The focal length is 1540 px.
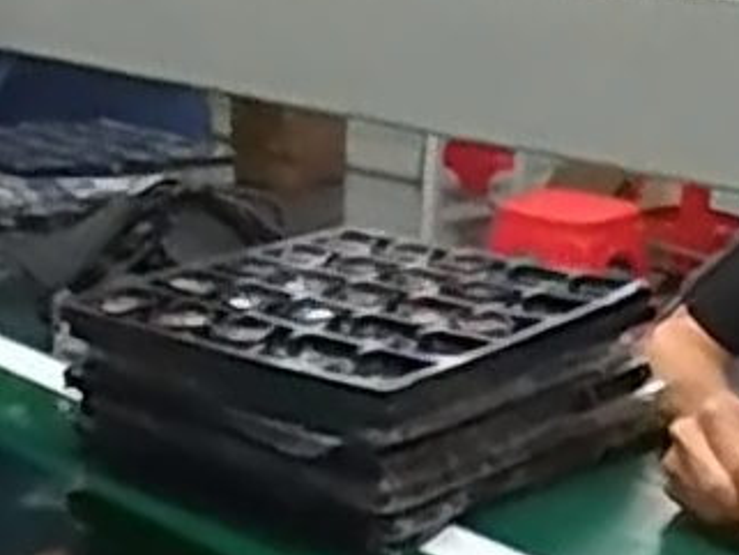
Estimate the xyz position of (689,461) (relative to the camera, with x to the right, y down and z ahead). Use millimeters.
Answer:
(213, 122, 1019)

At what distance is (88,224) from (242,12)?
73.0 centimetres

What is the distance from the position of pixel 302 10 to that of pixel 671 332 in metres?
0.989

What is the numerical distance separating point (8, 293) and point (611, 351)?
583 mm

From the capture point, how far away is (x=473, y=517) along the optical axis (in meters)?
1.005

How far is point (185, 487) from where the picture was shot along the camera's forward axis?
1.057 metres

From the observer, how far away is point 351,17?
214.8cm

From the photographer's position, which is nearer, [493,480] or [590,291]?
[493,480]

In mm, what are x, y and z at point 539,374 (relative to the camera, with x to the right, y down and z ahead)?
(118, 67, 1068)

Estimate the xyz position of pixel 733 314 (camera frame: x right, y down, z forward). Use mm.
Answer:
(312, 32, 1327)

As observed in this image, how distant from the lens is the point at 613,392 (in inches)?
44.74

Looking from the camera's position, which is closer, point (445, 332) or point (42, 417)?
point (445, 332)

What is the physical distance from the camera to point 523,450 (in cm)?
105.1

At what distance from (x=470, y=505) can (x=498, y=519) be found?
1.23 inches

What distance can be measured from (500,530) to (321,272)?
280 mm

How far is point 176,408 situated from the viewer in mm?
1050

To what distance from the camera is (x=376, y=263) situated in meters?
1.246

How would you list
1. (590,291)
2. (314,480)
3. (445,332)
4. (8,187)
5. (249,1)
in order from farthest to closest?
(249,1) → (8,187) → (590,291) → (445,332) → (314,480)

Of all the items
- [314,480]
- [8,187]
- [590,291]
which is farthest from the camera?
[8,187]

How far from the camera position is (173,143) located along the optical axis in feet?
5.573

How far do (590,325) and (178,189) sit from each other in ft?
1.409

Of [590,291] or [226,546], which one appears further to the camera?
[590,291]

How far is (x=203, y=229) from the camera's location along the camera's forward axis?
136.9 cm
